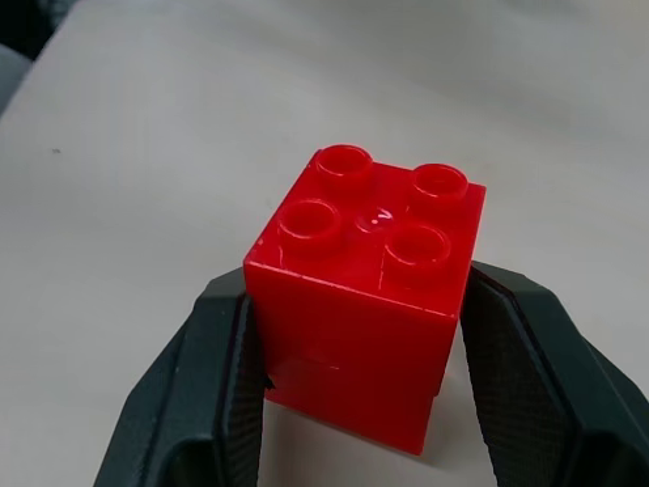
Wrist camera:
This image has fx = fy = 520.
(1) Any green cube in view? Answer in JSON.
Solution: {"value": false}
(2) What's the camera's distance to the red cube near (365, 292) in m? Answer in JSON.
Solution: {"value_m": 0.075}
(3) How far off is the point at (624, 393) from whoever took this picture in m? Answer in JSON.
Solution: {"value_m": 0.065}
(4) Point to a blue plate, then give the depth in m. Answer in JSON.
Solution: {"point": null, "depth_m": null}
